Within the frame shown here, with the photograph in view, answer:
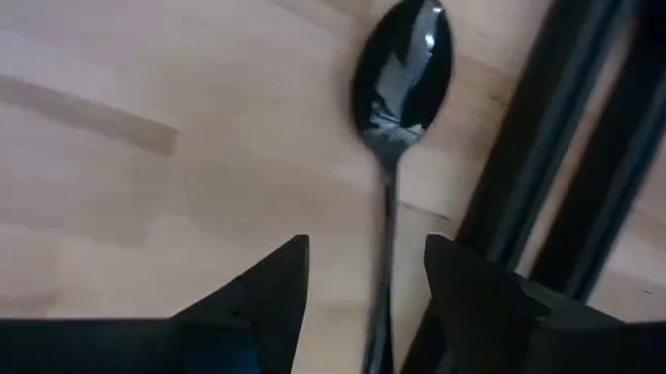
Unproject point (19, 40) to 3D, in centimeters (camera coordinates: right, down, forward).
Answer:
(-8.9, -4.2, 9.6)

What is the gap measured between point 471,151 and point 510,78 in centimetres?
3.6

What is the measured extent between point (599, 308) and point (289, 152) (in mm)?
201

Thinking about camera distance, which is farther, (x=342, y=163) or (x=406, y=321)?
(x=406, y=321)

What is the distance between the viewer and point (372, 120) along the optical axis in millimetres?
125

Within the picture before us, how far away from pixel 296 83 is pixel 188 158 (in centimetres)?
4.5

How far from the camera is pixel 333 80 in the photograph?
0.409 ft

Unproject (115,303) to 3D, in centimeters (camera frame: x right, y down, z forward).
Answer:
(-7.7, 4.1, 11.9)

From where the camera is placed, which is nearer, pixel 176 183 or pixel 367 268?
pixel 176 183

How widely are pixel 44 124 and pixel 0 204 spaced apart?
0.028m

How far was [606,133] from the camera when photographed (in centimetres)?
16.3

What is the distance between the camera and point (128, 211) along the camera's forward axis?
11.4 cm

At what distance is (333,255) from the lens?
14.1cm

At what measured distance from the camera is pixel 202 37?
0.109m

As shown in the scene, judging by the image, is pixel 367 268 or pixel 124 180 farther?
pixel 367 268

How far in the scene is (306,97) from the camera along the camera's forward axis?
0.404 feet

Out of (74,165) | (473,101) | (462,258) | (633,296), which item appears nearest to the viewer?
(462,258)

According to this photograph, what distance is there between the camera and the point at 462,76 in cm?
14.0

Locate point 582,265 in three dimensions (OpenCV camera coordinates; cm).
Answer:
(12.5, 3.9, 16.8)

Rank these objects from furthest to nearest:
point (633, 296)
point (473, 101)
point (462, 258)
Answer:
point (633, 296), point (473, 101), point (462, 258)

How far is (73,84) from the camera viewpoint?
101mm

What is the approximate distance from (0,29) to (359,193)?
121 millimetres

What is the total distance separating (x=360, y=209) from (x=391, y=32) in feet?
0.223
